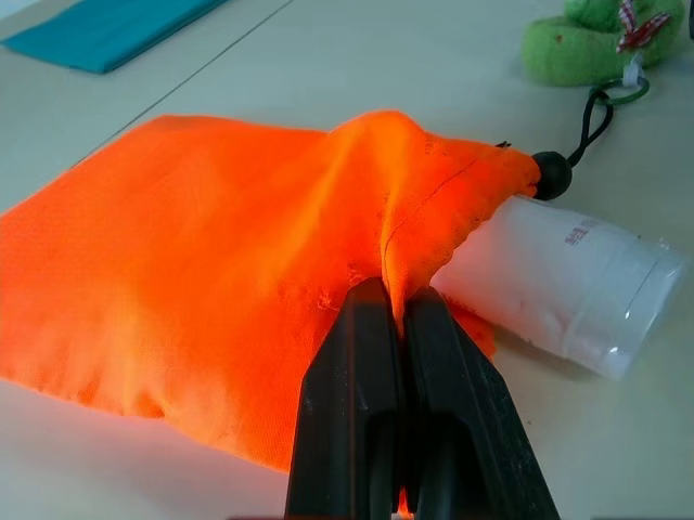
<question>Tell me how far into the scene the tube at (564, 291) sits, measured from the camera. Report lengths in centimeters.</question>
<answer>It's roughly 10.8 cm from the lens.</answer>
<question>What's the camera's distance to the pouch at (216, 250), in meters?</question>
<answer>That's 0.125 m.</answer>
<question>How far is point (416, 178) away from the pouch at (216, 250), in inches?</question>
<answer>My estimate is 2.4 in.</answer>
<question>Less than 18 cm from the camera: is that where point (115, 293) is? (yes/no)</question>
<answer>Yes.</answer>
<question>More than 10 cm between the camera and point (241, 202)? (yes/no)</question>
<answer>Yes.</answer>
